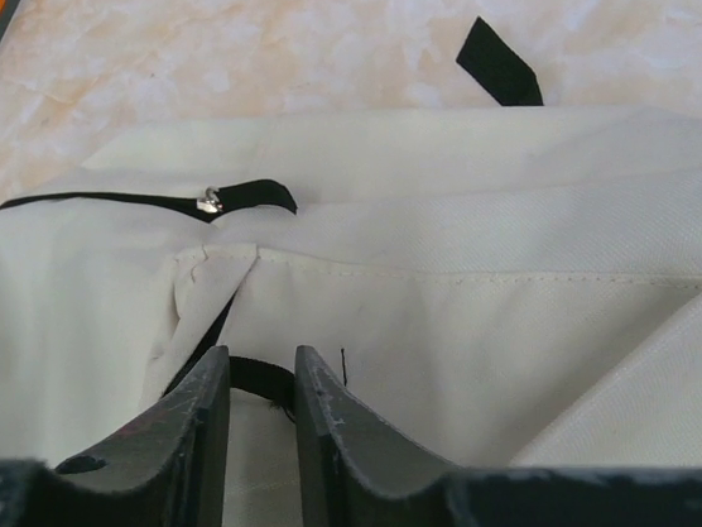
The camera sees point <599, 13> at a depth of 30 cm.
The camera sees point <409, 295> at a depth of 16 cm.
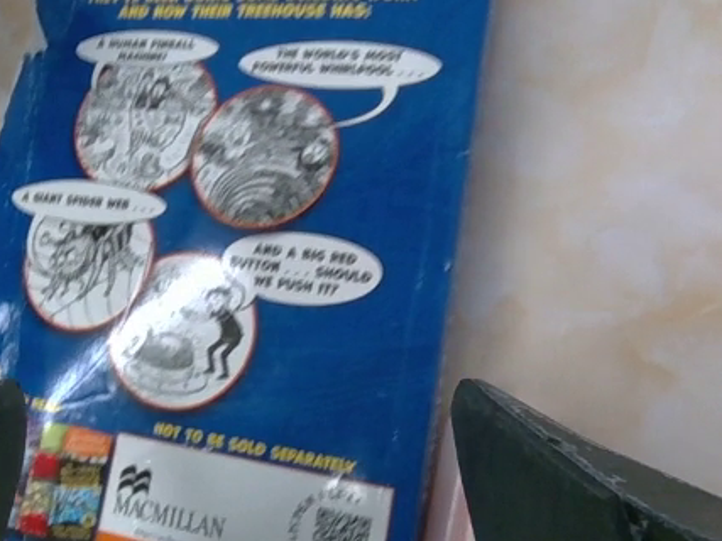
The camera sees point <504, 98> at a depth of 20 cm.
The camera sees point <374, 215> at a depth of 17 cm.
